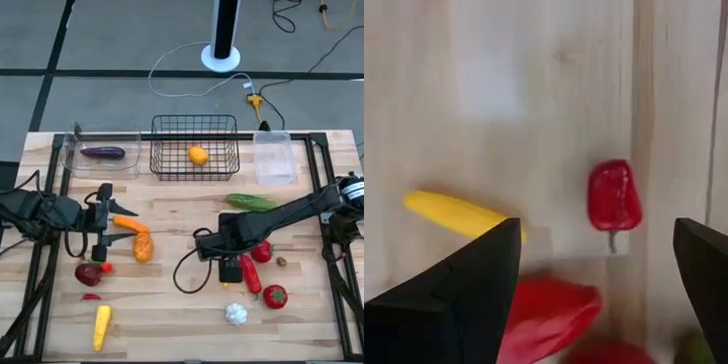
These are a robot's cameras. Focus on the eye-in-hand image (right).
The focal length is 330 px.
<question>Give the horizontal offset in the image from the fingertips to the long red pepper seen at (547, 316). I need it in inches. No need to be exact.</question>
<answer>1 in to the left</answer>
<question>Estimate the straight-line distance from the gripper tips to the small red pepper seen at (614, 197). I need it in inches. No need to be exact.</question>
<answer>2 in</answer>
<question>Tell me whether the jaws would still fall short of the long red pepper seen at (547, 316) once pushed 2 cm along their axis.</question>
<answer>yes</answer>
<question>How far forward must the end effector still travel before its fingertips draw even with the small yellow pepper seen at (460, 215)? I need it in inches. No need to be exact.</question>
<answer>2 in</answer>
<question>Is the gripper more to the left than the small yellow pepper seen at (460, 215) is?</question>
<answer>no</answer>
